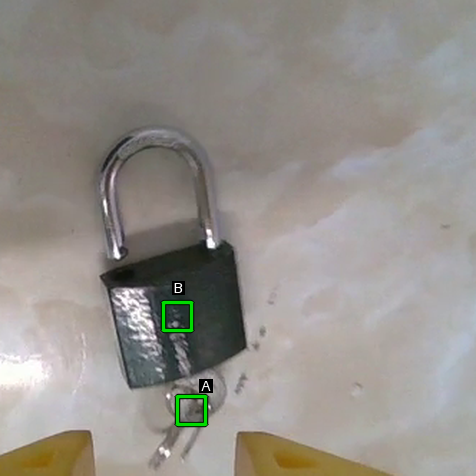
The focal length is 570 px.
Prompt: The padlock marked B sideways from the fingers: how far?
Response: right: 3 mm

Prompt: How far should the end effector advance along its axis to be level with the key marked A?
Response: 51 mm

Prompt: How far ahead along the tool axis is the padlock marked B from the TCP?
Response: 42 mm

